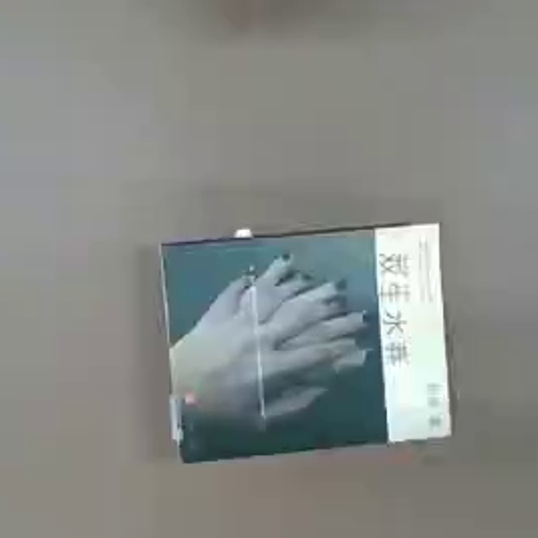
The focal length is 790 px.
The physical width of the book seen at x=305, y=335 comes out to 21 cm.
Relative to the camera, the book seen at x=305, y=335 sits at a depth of 59 cm.
